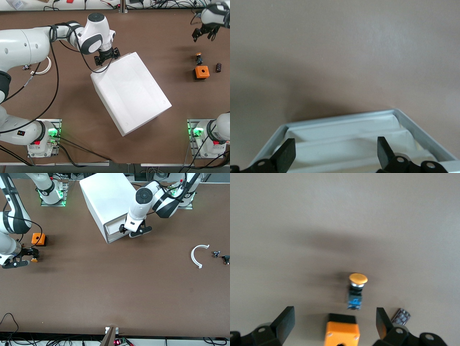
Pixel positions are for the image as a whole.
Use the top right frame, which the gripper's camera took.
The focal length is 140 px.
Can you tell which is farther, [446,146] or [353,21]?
[446,146]

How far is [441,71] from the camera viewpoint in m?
0.320

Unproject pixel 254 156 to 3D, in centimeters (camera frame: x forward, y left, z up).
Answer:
(36.0, 24.0, -17.9)

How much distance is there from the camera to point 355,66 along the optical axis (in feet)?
1.022

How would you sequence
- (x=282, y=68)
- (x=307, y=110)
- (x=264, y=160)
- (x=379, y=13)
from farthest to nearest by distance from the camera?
(x=307, y=110), (x=282, y=68), (x=379, y=13), (x=264, y=160)

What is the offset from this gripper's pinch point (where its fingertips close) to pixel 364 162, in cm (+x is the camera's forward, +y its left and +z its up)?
(2.7, -3.6, -4.0)

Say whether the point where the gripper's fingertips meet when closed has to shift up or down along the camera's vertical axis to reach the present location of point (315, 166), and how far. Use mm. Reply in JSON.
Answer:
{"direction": "down", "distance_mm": 46}

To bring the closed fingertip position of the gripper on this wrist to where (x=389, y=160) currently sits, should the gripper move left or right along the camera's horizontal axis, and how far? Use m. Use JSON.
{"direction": "right", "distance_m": 0.045}

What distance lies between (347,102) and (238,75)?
0.252m

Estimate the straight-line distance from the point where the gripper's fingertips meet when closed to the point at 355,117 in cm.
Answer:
16.2

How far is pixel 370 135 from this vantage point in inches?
10.14

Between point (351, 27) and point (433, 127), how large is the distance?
0.319m

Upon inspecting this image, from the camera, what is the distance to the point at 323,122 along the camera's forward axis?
1.049 feet

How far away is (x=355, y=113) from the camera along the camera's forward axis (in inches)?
13.38

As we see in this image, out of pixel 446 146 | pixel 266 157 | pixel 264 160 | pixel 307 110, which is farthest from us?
pixel 446 146

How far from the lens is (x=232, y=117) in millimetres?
333

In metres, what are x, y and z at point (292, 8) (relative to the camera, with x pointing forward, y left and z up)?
(0.278, 0.108, 0.160)

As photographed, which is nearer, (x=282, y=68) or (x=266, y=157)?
(x=266, y=157)

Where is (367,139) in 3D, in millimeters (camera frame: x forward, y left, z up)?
(258, -40, -94)

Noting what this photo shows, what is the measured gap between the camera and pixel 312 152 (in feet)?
0.851

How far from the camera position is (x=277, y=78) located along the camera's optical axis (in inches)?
12.30

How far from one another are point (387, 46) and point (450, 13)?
0.143 meters

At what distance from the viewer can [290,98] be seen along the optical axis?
0.326 m

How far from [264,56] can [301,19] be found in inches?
4.48

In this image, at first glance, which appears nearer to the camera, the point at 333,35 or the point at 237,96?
the point at 333,35

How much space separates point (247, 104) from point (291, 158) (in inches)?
10.23

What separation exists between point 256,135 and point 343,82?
0.842 ft
